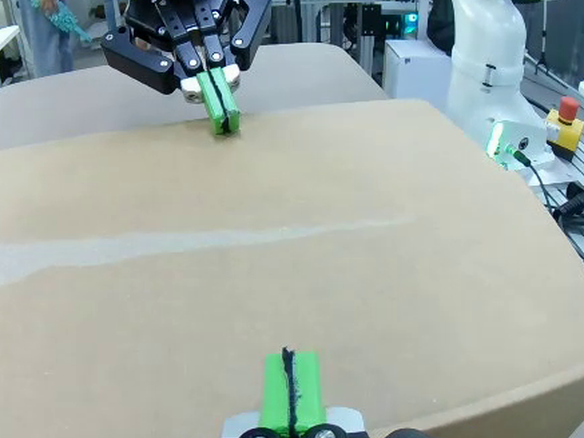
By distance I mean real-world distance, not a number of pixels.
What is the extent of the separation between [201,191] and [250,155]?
1.80 inches

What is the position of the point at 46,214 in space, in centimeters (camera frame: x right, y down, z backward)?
(-13.5, -0.4, -24.4)

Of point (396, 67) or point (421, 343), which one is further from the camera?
point (396, 67)

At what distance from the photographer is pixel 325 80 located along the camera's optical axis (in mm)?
653

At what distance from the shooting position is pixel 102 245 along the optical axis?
22.1cm

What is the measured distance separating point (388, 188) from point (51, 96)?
23.14 inches

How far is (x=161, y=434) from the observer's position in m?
0.15

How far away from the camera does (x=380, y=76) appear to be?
7.391ft

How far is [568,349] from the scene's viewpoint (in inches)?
6.88

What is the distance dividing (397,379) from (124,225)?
5.97 inches

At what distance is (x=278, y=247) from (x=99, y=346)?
91mm

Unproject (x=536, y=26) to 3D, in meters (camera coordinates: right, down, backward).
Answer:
(1.867, -1.455, -3.152)

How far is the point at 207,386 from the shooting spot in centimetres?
16.3

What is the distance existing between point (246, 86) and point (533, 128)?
0.46m

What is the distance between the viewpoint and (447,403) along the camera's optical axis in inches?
6.34

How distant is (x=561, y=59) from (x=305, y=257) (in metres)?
3.71

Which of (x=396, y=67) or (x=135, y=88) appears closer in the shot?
(x=135, y=88)

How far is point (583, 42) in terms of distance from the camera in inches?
113.08

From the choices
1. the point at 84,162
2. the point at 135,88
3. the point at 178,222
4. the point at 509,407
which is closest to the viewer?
the point at 509,407

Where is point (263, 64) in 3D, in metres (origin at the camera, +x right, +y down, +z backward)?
(-0.039, -0.232, -0.705)

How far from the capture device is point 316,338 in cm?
18.0

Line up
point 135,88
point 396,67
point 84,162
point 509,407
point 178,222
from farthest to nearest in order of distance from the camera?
point 396,67
point 135,88
point 84,162
point 178,222
point 509,407

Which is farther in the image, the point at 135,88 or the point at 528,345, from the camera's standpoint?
the point at 135,88
